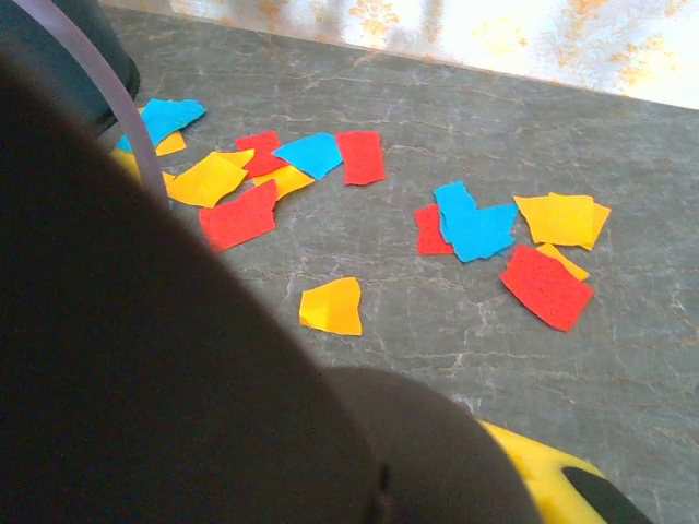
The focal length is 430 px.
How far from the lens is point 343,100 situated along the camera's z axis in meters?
0.459

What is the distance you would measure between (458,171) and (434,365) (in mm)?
188

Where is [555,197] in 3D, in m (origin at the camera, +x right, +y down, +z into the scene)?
(0.176, -0.054, 0.371)

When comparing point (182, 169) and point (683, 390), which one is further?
point (182, 169)

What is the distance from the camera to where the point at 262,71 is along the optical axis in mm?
497

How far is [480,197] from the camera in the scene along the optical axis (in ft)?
1.234

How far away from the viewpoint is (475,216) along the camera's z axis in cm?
36.1

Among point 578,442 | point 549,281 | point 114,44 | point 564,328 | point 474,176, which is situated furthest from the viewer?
point 114,44

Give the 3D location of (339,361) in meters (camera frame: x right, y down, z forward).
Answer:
(-0.010, 0.072, 0.296)

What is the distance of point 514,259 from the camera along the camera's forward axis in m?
0.336

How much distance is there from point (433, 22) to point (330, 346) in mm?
378

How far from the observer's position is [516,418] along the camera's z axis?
0.890 feet

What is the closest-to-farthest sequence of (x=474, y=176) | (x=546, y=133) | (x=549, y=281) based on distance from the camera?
1. (x=549, y=281)
2. (x=474, y=176)
3. (x=546, y=133)

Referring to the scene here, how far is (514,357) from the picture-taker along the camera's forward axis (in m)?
0.294

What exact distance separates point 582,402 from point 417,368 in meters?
0.108

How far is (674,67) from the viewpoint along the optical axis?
411 millimetres

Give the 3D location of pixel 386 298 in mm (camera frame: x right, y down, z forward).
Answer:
(24, 30, 323)

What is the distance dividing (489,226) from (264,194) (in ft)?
0.647

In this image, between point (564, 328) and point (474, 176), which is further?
point (474, 176)

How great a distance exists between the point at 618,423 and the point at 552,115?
0.303 metres

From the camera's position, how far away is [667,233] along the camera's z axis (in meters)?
0.347

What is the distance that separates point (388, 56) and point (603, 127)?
0.249 meters

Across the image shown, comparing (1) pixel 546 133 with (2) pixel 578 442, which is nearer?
(2) pixel 578 442
